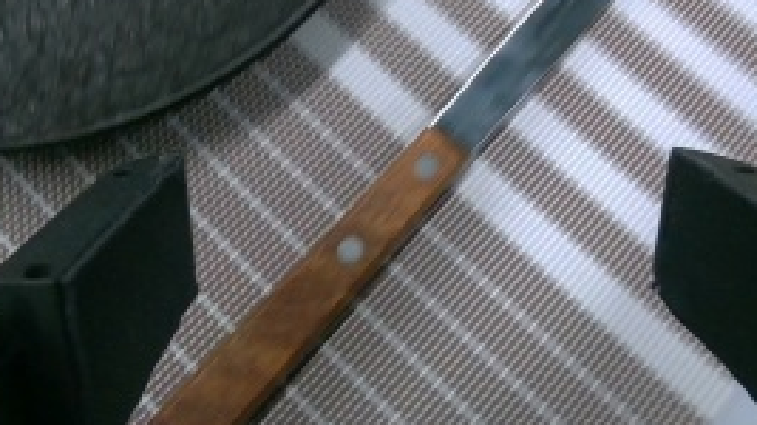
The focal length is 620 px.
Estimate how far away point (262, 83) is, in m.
0.173
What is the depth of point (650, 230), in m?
0.163
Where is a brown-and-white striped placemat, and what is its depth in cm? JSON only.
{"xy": [511, 366], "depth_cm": 15.5}
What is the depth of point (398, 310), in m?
0.158
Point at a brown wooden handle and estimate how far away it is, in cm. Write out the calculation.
Pixel: (208, 412)
Opposite edges: (280, 277), (334, 324)
Size in pixels = √((334 - 280)² + (324 - 277)²) = 72 px
Real size ≈ 1.7 cm
Depth = focal length × real size / size in pixels = 620 × 1.7 / 72 = 14.6 cm
